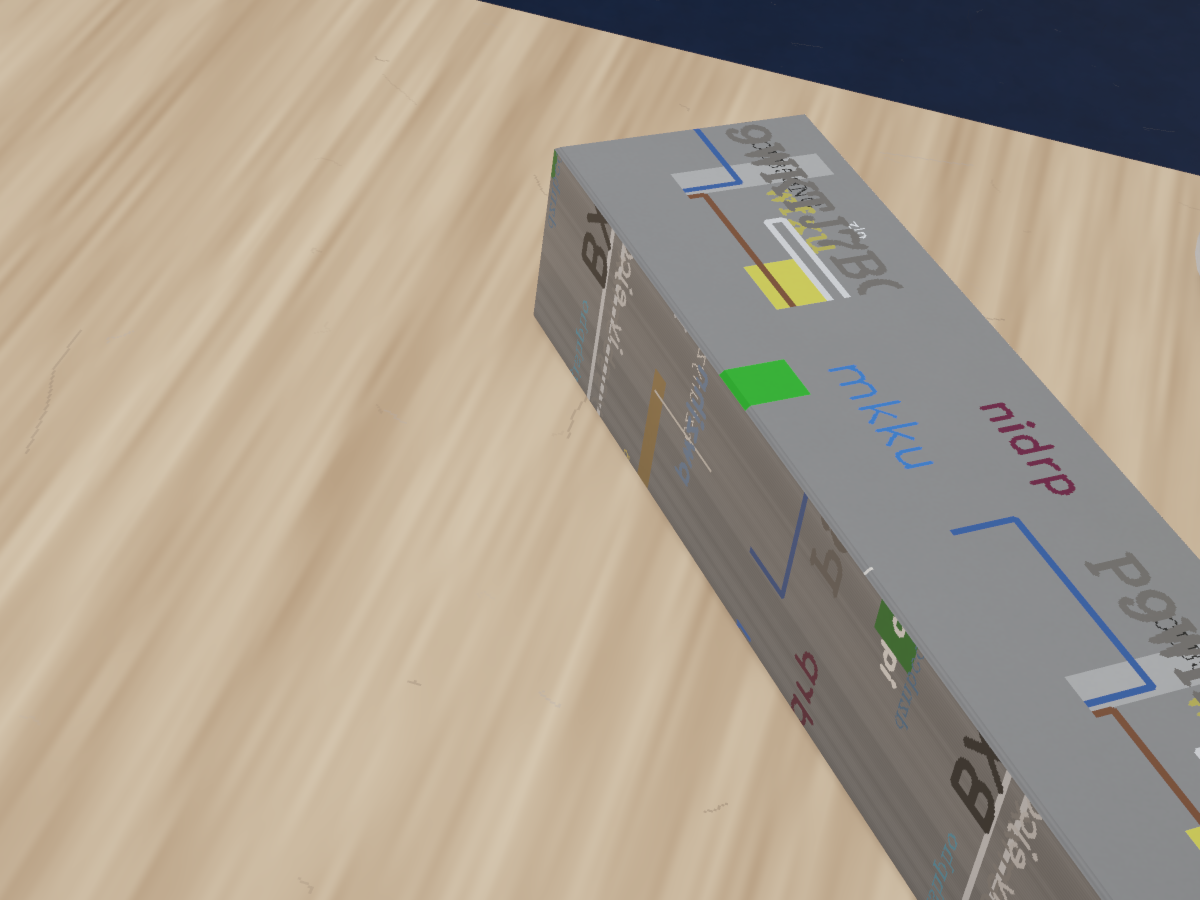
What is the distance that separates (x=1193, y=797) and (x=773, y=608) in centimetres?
7.5

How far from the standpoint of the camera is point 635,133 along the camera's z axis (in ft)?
1.50

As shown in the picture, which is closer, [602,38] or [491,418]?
[491,418]

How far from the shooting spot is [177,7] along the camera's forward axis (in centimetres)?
47.5

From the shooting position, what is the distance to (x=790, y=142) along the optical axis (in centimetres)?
39.3

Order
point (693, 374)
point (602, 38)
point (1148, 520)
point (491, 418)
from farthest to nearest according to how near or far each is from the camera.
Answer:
1. point (602, 38)
2. point (491, 418)
3. point (693, 374)
4. point (1148, 520)

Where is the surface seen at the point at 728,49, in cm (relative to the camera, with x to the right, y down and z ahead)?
(11.4, -35.4, 200.0)

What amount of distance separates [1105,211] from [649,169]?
0.12 m

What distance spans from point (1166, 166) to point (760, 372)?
1.68 m

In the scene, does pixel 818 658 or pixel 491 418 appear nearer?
pixel 818 658

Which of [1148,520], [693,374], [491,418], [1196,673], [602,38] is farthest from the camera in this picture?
[602,38]

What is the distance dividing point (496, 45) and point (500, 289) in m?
0.09

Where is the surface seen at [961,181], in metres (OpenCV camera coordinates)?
(0.073, -0.055, 0.460)

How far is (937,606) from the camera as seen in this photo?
30.5 centimetres

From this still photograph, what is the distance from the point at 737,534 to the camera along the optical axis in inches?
13.55

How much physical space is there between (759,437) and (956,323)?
0.04m

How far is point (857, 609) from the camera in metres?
0.31

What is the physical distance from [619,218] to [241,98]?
116mm

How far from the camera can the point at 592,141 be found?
1.491ft

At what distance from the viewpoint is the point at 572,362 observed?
39.3cm

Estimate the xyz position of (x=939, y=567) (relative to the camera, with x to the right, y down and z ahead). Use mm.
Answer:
(47, 16, 311)

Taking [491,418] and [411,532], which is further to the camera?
[491,418]

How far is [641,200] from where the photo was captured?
0.37 metres
